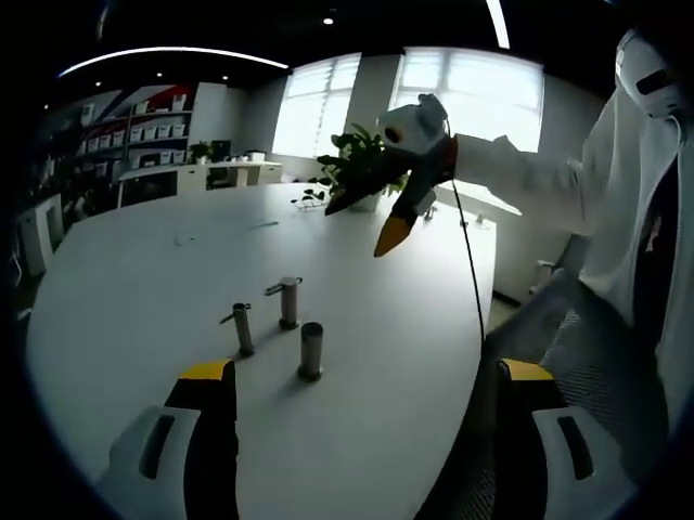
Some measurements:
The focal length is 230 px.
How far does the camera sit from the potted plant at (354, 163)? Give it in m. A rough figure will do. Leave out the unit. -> 0.82
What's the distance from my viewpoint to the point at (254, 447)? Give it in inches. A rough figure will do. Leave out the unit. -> 5
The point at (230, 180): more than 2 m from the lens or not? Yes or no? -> yes
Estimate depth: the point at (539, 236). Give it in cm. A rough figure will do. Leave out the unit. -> 184
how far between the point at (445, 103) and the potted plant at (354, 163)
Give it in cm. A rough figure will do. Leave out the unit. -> 215
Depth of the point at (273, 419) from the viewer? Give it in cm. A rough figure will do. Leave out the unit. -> 16
